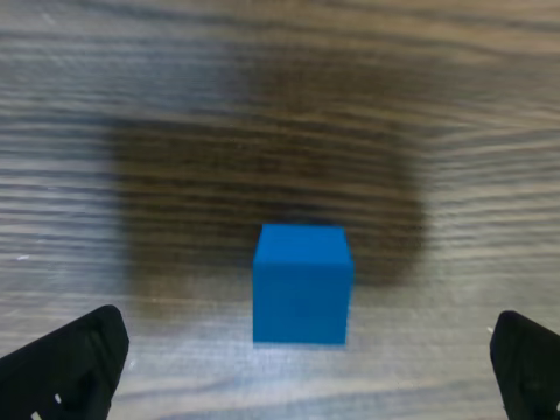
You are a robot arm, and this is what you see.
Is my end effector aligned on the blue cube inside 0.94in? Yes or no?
yes
